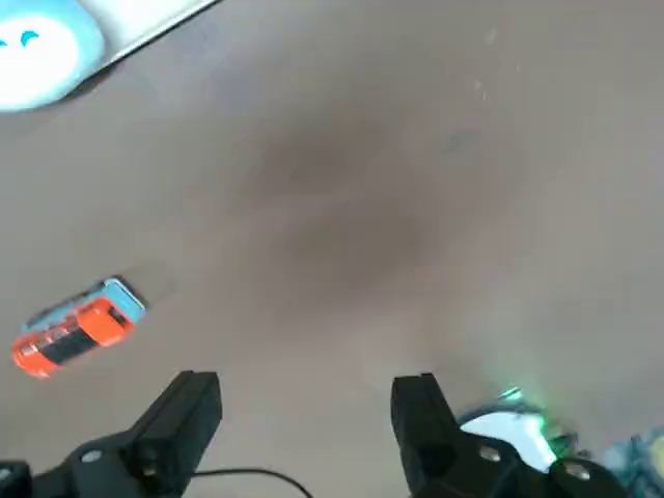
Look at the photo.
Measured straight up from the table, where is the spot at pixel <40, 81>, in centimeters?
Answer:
about 5.7 centimetres
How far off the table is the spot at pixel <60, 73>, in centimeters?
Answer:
about 5.6 centimetres
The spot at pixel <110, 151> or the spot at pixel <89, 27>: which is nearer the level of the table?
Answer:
the spot at pixel <110, 151>
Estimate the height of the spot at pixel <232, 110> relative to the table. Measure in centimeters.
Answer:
about 0.0 centimetres
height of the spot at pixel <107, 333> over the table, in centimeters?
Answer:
about 4.9 centimetres
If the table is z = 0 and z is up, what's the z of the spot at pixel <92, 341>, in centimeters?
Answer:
about 5.2 centimetres
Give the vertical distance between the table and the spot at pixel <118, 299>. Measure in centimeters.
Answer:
about 2.5 centimetres
